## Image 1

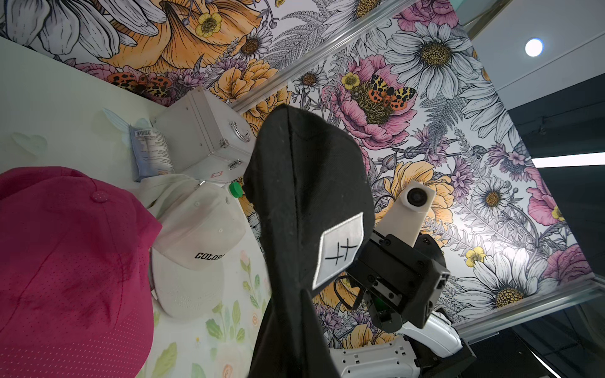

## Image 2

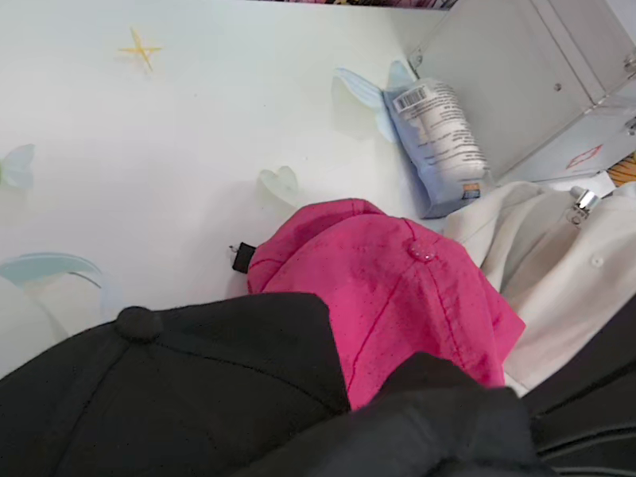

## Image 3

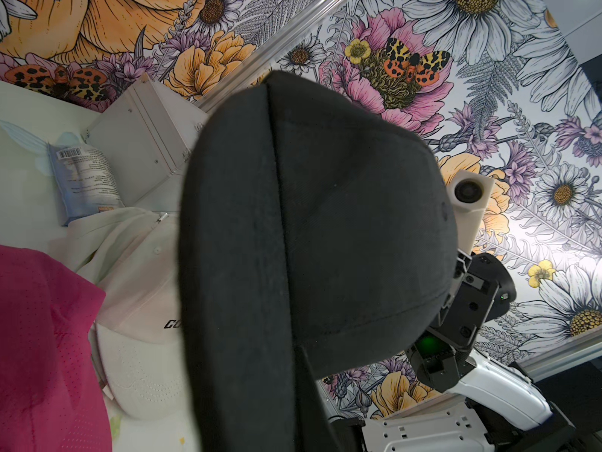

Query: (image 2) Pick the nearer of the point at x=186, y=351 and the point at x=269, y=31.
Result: The point at x=186, y=351
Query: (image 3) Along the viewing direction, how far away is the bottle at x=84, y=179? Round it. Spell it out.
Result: Thirty-six centimetres
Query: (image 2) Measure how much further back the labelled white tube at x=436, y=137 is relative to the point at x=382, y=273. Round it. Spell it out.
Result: Twenty centimetres
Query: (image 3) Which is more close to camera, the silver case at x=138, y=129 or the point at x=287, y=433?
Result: The point at x=287, y=433
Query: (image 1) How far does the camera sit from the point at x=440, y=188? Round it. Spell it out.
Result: Seventy-four centimetres
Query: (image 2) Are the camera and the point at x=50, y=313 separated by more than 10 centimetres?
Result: Yep
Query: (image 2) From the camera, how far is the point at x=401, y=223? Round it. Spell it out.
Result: Thirty-five centimetres
